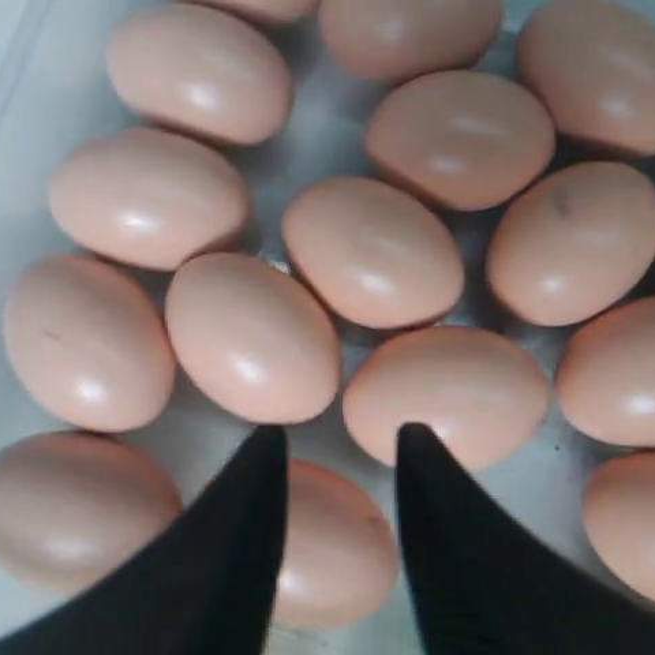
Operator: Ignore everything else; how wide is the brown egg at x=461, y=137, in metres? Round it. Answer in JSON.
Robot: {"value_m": 0.05}
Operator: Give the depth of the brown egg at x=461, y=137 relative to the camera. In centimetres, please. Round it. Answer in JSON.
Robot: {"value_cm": 19}
